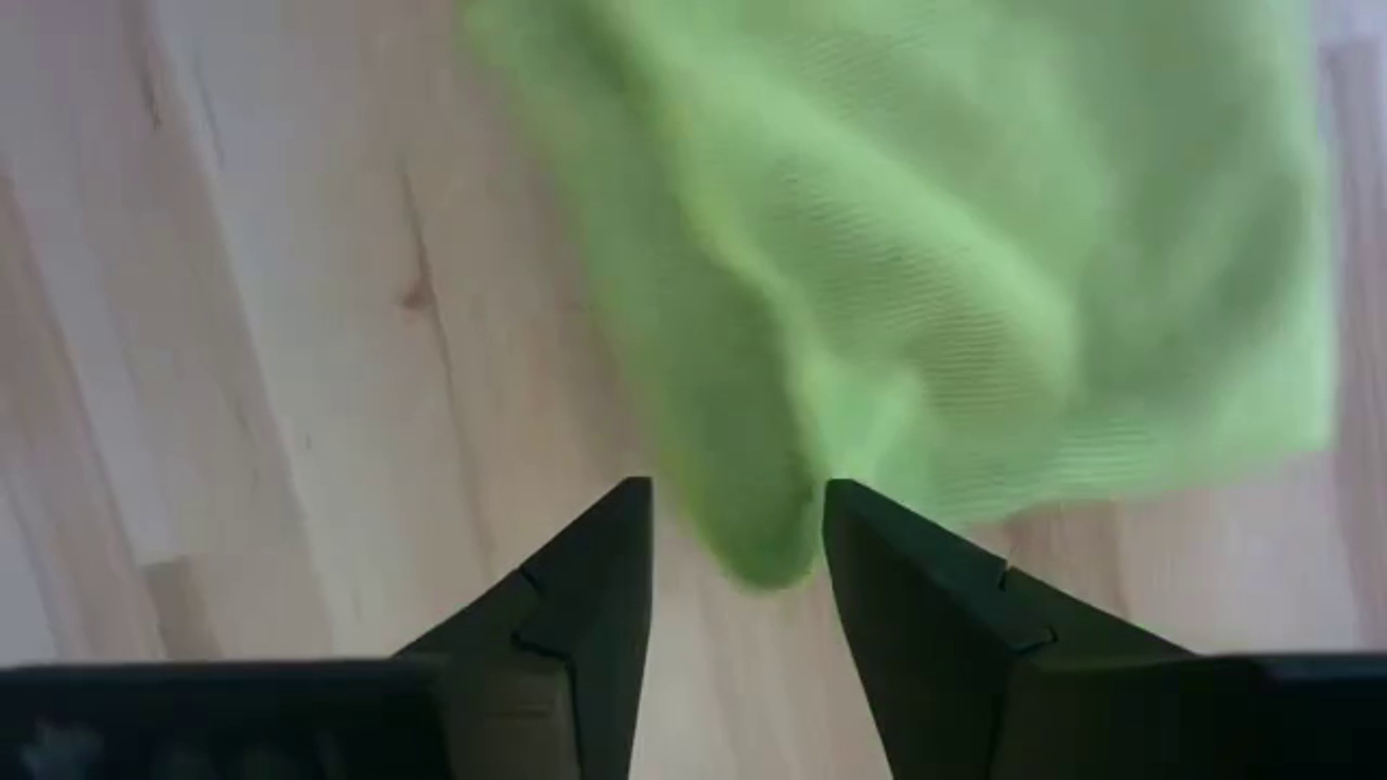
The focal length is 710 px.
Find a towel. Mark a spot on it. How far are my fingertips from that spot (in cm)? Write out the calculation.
Where the fingertips would meet: at (759, 510), depth ~ 10.9 cm
Towel: at (954, 261), depth ~ 14.4 cm
Ahead = object depth - fingertip depth = 14.4 - 10.9 = 3.5 cm
Right of the fingertips ~ 4.3 cm
Down from the fingertips ~ -4.5 cm
Straight-line distance = sqrt(ahead**2 + right**2 + down**2) = sqrt(3.5**2 + 4.3**2 + (-4.5)**2) = 7.1 cm
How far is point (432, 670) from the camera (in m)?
0.034
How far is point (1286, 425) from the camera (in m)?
0.153
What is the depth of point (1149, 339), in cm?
15.1
